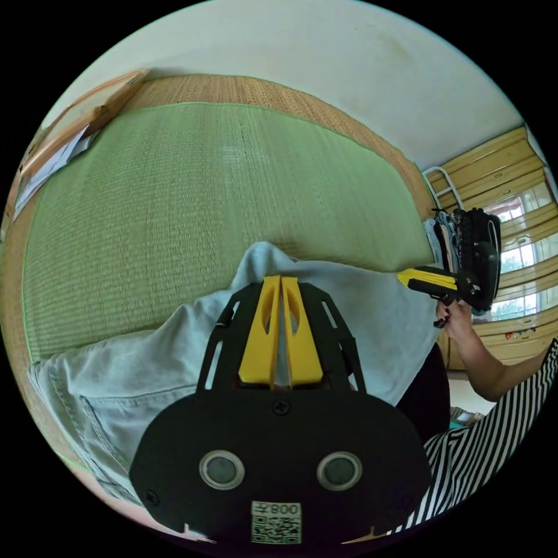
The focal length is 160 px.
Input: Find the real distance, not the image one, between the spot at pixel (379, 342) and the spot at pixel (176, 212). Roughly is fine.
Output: 0.44 metres.
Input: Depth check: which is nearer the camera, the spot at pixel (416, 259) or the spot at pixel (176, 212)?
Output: The spot at pixel (176, 212).
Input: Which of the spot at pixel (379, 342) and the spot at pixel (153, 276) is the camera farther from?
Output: The spot at pixel (379, 342).
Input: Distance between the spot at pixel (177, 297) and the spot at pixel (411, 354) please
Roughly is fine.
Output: 0.57 metres.
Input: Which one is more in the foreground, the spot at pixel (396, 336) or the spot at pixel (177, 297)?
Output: The spot at pixel (177, 297).
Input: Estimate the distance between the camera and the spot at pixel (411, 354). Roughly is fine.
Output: 0.36 metres.
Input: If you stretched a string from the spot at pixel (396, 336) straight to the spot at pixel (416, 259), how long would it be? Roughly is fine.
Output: 0.35 metres.
